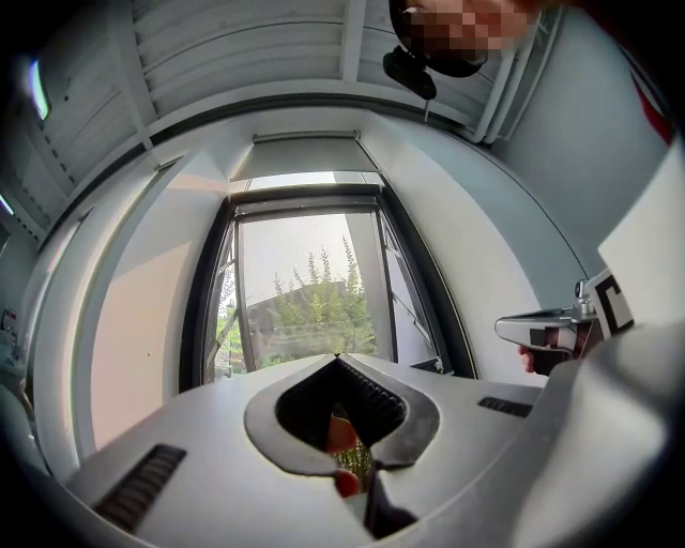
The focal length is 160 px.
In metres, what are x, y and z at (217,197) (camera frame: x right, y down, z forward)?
(-0.497, -0.309, 0.521)

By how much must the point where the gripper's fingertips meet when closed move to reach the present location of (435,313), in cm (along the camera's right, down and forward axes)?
(26.7, 6.1, 32.2)

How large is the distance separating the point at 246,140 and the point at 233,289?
91.7cm

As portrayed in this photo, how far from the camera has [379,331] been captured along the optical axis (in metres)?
0.724

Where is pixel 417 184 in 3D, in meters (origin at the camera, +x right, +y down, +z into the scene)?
(0.276, -0.325, 0.510)

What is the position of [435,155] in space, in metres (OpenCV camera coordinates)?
(0.321, -0.408, 0.437)

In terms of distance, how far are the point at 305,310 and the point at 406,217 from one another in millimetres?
566

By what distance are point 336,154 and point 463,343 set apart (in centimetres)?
104.5

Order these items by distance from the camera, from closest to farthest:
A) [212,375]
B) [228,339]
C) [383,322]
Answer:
[212,375]
[228,339]
[383,322]

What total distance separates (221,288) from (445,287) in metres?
0.775

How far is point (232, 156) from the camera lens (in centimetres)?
60.8

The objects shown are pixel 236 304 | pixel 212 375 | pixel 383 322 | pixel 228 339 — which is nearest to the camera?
pixel 212 375

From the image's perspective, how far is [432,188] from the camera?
44.0cm

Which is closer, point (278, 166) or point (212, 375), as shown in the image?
point (212, 375)

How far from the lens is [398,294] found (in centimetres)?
67.3

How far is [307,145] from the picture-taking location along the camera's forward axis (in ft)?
2.853

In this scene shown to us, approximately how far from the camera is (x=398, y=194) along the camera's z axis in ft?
2.142

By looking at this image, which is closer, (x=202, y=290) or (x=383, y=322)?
(x=202, y=290)

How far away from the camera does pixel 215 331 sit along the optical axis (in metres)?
0.455

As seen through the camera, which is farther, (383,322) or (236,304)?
(383,322)

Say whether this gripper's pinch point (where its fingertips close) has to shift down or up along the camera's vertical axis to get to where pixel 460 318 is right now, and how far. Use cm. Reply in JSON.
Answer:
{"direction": "down", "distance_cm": 7.1}

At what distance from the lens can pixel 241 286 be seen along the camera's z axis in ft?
2.085

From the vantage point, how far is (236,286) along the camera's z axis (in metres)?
0.619

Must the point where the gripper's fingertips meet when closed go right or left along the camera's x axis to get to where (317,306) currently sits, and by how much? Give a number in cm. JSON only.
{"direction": "left", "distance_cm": 11.4}

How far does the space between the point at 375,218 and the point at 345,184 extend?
0.706 ft

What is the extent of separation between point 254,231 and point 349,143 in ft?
2.829

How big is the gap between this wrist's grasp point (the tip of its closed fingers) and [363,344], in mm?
655
